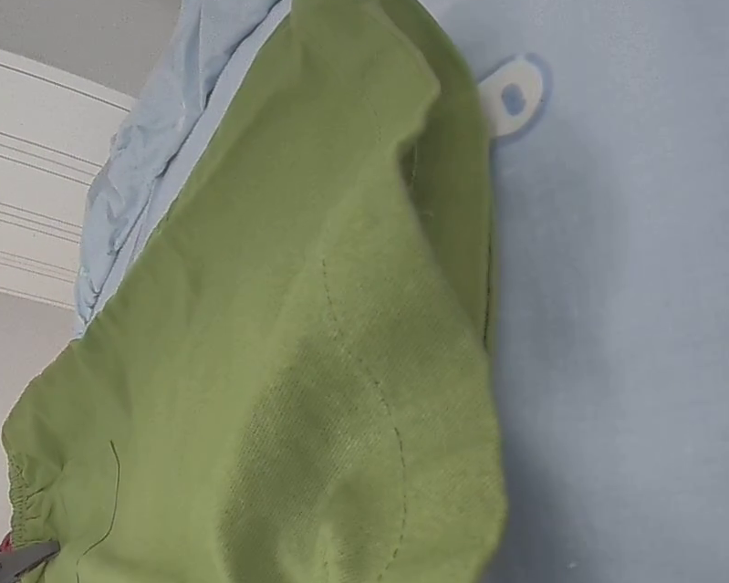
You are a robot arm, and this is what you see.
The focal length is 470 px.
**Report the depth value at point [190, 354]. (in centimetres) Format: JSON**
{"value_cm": 20.1}

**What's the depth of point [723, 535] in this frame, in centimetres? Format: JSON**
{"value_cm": 4.9}

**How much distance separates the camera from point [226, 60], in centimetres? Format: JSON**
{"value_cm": 46.9}

